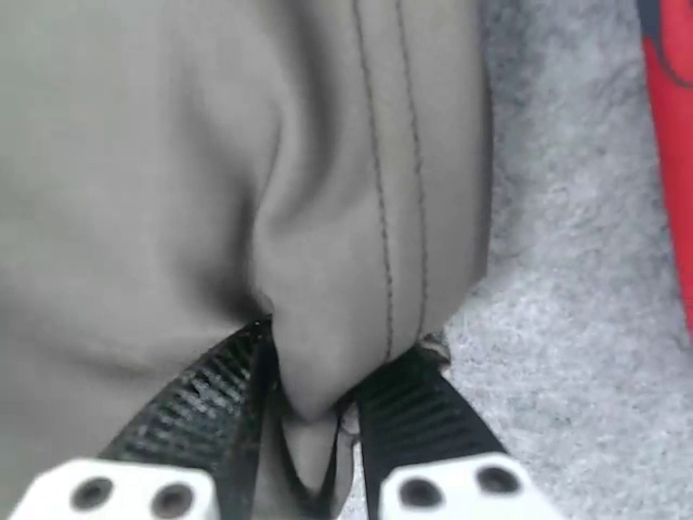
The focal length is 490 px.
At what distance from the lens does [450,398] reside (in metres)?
0.096

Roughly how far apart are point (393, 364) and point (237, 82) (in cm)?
6.8

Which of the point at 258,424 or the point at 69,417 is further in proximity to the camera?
the point at 69,417

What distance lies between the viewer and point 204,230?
11.5 cm

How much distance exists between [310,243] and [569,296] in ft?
0.192

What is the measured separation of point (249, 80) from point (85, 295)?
71 millimetres

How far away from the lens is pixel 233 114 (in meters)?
0.101

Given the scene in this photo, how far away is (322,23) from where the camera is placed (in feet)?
0.290

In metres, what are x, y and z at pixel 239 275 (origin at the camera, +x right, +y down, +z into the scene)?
(-0.025, 0.005, 0.122)

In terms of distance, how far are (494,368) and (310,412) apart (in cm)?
4.6

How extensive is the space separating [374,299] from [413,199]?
0.077ft

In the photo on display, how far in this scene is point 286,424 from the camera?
0.122 meters

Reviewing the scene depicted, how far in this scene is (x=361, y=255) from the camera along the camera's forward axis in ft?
0.339

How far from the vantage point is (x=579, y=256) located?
0.105 meters

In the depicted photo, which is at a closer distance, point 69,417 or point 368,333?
point 368,333

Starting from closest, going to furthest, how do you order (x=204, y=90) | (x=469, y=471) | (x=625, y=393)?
(x=469, y=471)
(x=204, y=90)
(x=625, y=393)

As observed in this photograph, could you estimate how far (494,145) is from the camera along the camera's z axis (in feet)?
0.313

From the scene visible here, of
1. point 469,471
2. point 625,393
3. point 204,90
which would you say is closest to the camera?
point 469,471

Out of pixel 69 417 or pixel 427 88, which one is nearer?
pixel 427 88

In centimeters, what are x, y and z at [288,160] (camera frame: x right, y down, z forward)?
(-1.0, -1.9, 10.0)

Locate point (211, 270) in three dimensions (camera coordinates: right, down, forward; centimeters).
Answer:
(-3.1, 0.4, 12.0)

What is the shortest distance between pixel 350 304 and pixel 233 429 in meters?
0.035

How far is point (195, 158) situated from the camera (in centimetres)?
10.7
